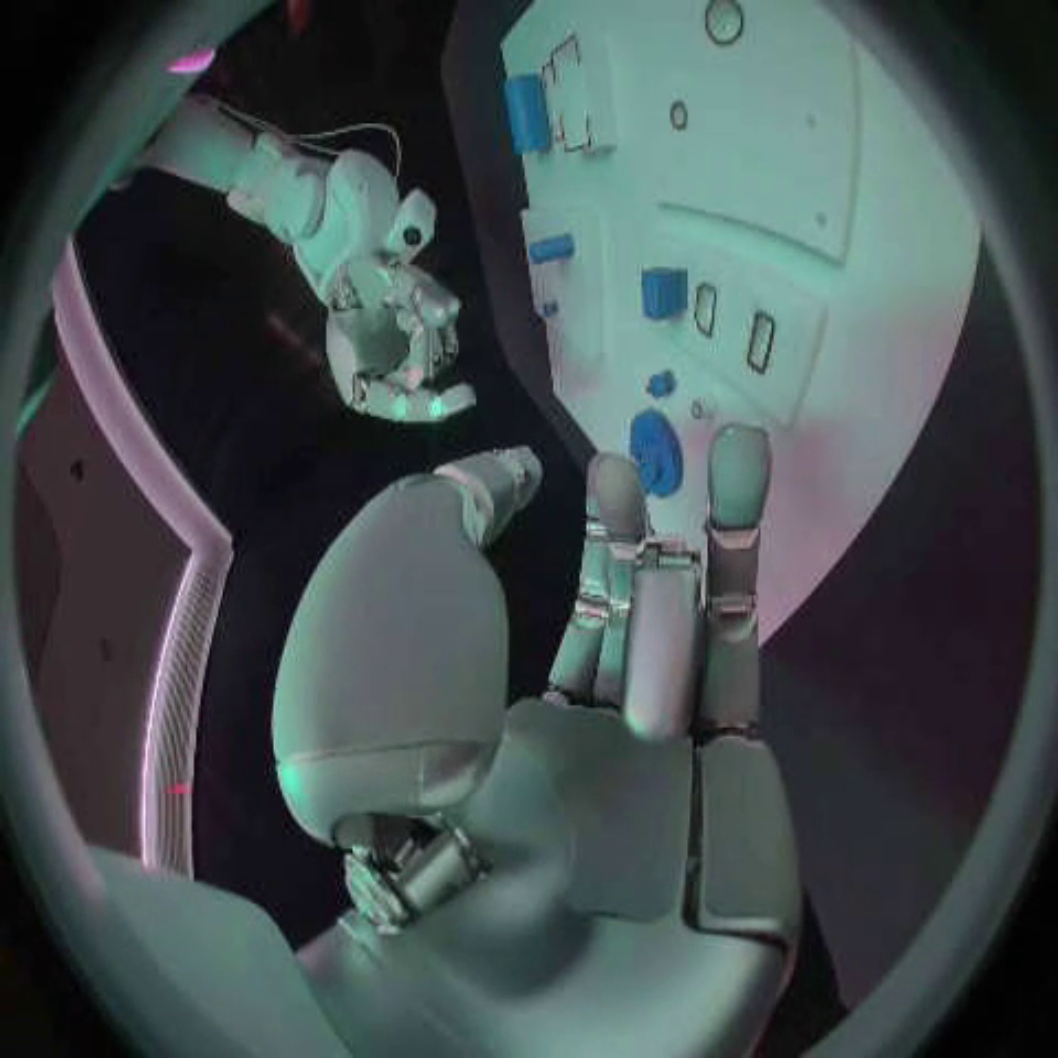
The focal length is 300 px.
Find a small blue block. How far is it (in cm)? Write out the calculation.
Location: (662, 287)
Edges: (664, 270), (664, 318)
Apparent span = 318 - 270 = 48 px
Physical span ≈ 2.2 cm
Distance = focal length · physical span / apparent span = 300 · 2.2 / 48 = 13.8 cm
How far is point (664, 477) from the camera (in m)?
0.221
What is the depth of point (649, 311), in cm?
13.7
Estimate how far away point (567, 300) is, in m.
0.270
